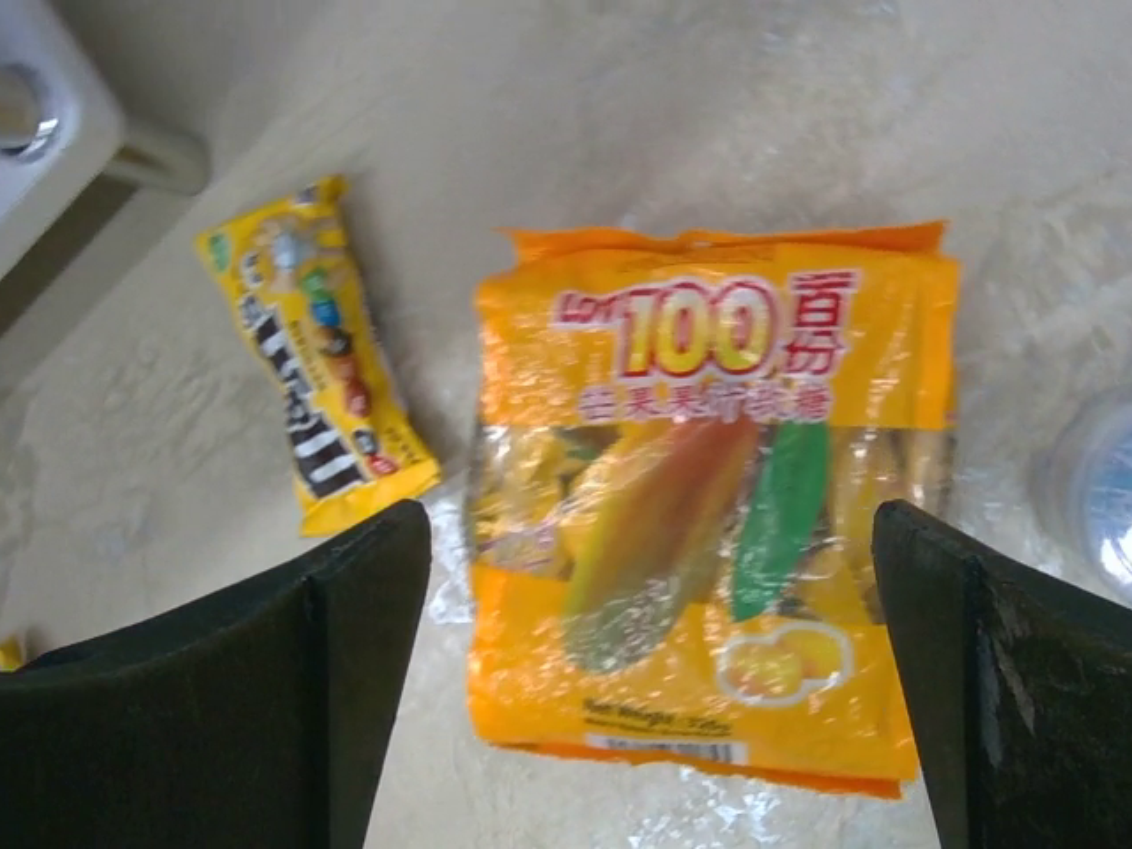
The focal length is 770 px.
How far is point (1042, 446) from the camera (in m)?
0.243
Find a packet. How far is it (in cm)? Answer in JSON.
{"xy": [715, 402], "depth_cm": 20.7}
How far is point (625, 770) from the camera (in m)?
0.287
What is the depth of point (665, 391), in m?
0.210
